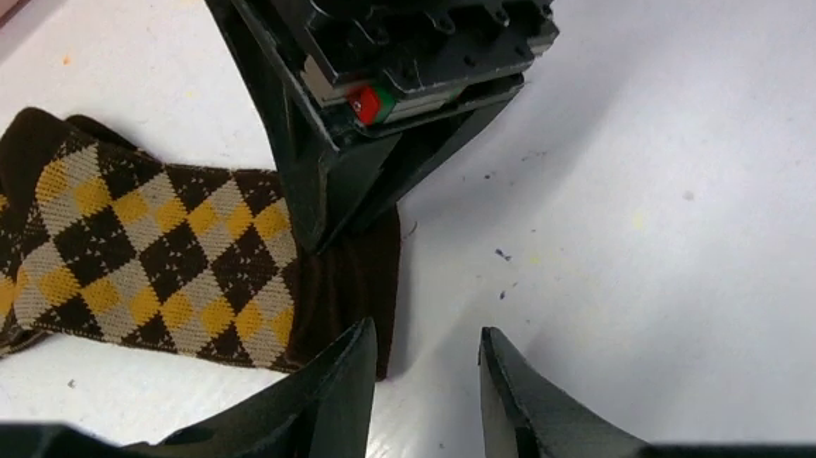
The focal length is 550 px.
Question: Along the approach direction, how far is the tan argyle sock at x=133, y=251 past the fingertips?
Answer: 5.8 cm.

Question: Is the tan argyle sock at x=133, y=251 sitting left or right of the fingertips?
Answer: Left.

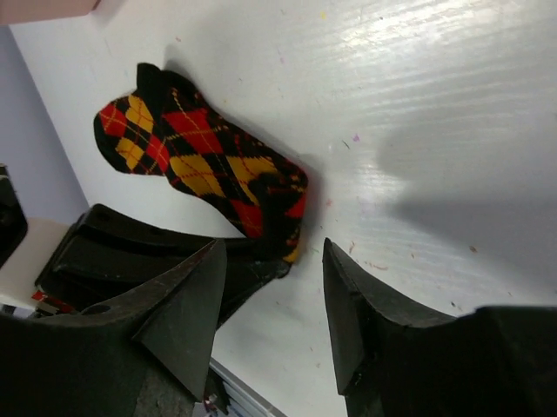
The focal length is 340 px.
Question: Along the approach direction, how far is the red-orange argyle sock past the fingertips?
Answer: 12.5 cm.

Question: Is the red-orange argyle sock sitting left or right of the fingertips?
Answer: Left.

